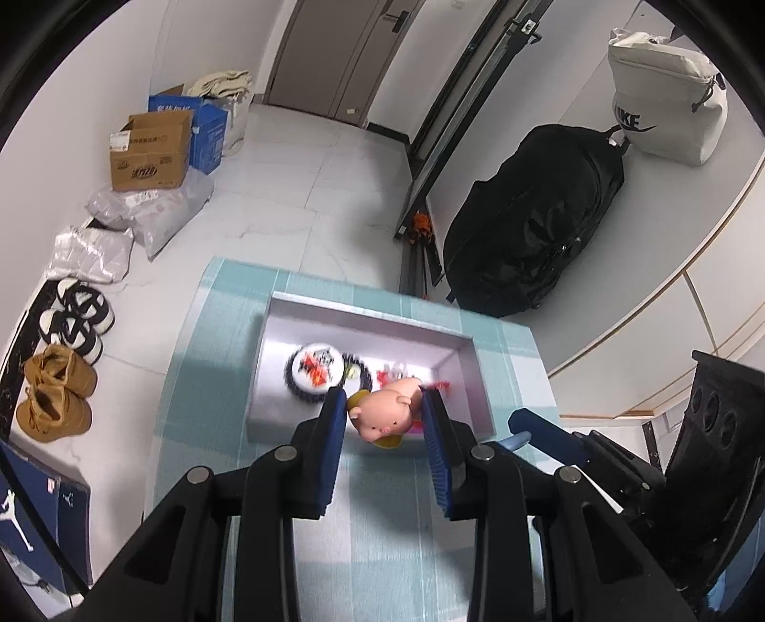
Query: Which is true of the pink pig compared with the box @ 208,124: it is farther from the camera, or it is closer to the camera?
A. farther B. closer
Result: B.
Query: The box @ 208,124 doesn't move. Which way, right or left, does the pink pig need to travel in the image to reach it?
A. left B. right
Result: A.
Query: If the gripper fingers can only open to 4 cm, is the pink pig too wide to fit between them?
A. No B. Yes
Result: A.
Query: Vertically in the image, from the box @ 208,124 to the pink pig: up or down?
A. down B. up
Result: A.
